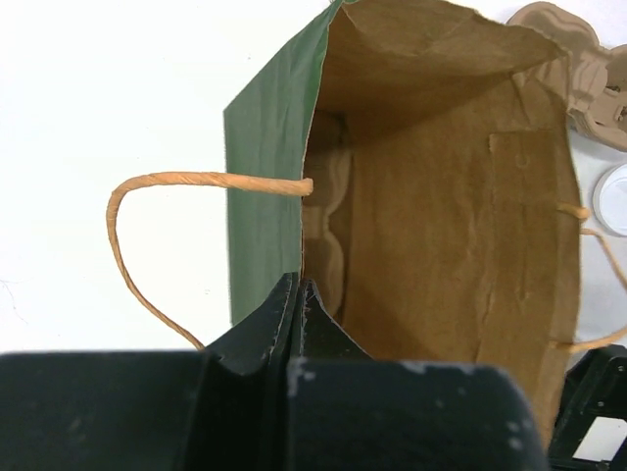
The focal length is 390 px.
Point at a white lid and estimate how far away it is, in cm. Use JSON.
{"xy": [610, 191], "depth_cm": 46.8}
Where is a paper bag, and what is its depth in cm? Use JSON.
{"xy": [441, 247], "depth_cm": 26.4}
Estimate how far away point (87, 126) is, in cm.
43.5
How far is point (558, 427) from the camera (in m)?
0.273
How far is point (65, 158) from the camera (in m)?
0.436
